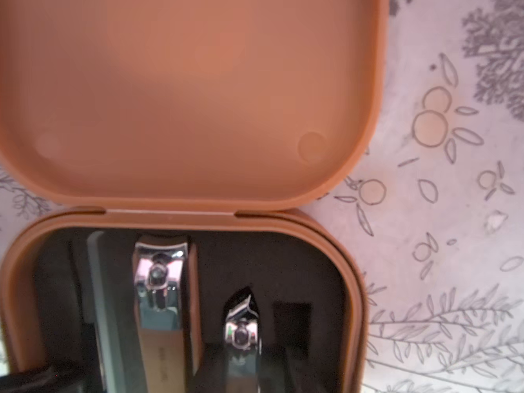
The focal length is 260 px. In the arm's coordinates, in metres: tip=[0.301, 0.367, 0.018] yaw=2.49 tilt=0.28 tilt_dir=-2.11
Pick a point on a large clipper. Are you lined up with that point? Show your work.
Large clipper: at (163, 293)
Spot straight below the gripper: (255, 366)
Gap right in the picture ≈ -0.030 m
Gap up in the picture ≈ 0.029 m
Picture right, in the arm's axes = (cos(yaw), sin(yaw)) = (cos(2.49), sin(2.49)) = (-0.795, 0.606)
Picture up, in the arm's axes = (-sin(yaw), cos(yaw)) = (-0.606, -0.795)
Move = gap right × picture right + gap up × picture up = -0.030 × (-0.795, 0.606) + 0.029 × (-0.606, -0.795) = (0.006, -0.041) m
Goal = tip + move = (0.301, 0.367) + (0.006, -0.041) = (0.307, 0.326) m
Length of the move = √(0.006² + (-0.041)²) = 0.041 m
Lined up (within 0.02 m)? 0.041 ≥ 0.02, so no
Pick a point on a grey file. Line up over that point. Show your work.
Grey file: at (102, 310)
Spot straight below the gripper: (255, 366)
Gap right in the picture ≈ -0.053 m
Gap up in the picture ≈ 0.020 m
Picture right, in the arm's axes = (cos(yaw), sin(yaw)) = (cos(2.49), sin(2.49)) = (-0.795, 0.606)
Picture up, in the arm's axes = (-sin(yaw), cos(yaw)) = (-0.606, -0.795)
Move = gap right × picture right + gap up × picture up = -0.053 × (-0.795, 0.606) + 0.020 × (-0.606, -0.795) = (0.030, -0.048) m
Goal = tip + move = (0.301, 0.367) + (0.030, -0.048) = (0.331, 0.319) m
Length of the move = √(0.030² + (-0.048)²) = 0.057 m
Lined up already (within 0.02 m)? 0.057 ≥ 0.02, so no
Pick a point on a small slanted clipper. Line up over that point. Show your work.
Small slanted clipper: at (242, 321)
Spot straight below the gripper: (255, 366)
Gap right in the picture ≈ -0.004 m
Gap up in the picture ≈ 0.018 m
Picture right, in the arm's axes = (cos(yaw), sin(yaw)) = (cos(2.49), sin(2.49)) = (-0.795, 0.606)
Picture up, in the arm's axes = (-sin(yaw), cos(yaw)) = (-0.606, -0.795)
Move = gap right × picture right + gap up × picture up = -0.004 × (-0.795, 0.606) + 0.018 × (-0.606, -0.795) = (-0.008, -0.017) m
Goal = tip + move = (0.301, 0.367) + (-0.008, -0.017) = (0.293, 0.350) m
Length of the move = √((-0.008)² + (-0.017)²) = 0.019 m
Lined up already (within 0.02 m)? 0.019 < 0.02, so yes
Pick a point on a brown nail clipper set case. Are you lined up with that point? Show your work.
Brown nail clipper set case: at (182, 229)
Spot straight below the gripper: (255, 366)
Gap right in the picture ≈ -0.024 m
Gap up in the picture ≈ 0.047 m
Picture right, in the arm's axes = (cos(yaw), sin(yaw)) = (cos(2.49), sin(2.49)) = (-0.795, 0.606)
Picture up, in the arm's axes = (-sin(yaw), cos(yaw)) = (-0.606, -0.795)
Move = gap right × picture right + gap up × picture up = -0.024 × (-0.795, 0.606) + 0.047 × (-0.606, -0.795) = (-0.009, -0.052) m
Goal = tip + move = (0.301, 0.367) + (-0.009, -0.052) = (0.292, 0.315) m
Length of the move = √((-0.009)² + (-0.052)²) = 0.053 m
Lined up (within 0.02 m)? 0.053 ≥ 0.02, so no
